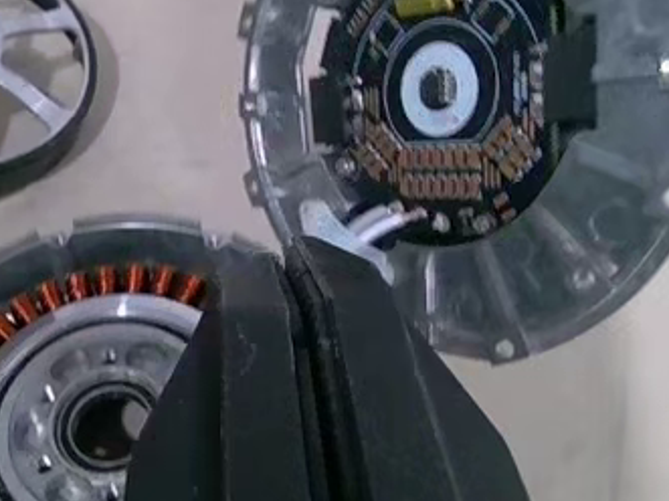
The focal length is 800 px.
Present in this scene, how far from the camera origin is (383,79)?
0.466 feet

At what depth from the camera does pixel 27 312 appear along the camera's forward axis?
155 millimetres

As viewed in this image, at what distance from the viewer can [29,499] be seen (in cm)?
13.2

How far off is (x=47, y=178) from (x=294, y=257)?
141 mm

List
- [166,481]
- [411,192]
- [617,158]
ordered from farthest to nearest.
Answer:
1. [411,192]
2. [617,158]
3. [166,481]

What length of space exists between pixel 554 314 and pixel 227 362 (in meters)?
0.065

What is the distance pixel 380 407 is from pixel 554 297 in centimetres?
6.0

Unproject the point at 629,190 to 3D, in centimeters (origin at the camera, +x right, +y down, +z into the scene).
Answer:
(3.8, -0.8, 11.1)

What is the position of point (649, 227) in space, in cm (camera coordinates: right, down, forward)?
(4.0, -0.3, 10.9)

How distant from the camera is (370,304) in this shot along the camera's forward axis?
7.8cm

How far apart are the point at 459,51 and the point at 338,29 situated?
1.04 inches

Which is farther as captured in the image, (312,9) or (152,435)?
(312,9)

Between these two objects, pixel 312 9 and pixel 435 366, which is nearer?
pixel 435 366

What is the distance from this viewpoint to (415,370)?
0.235ft

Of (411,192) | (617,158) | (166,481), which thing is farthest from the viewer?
(411,192)

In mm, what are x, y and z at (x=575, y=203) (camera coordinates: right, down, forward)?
(33, -7, 117)

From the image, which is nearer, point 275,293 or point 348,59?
point 275,293

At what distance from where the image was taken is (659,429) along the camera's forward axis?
0.175 metres

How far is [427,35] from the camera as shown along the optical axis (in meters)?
0.134

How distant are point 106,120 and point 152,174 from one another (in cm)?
2.7

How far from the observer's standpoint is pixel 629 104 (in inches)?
4.35

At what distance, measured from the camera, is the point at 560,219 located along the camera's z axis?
0.391 ft
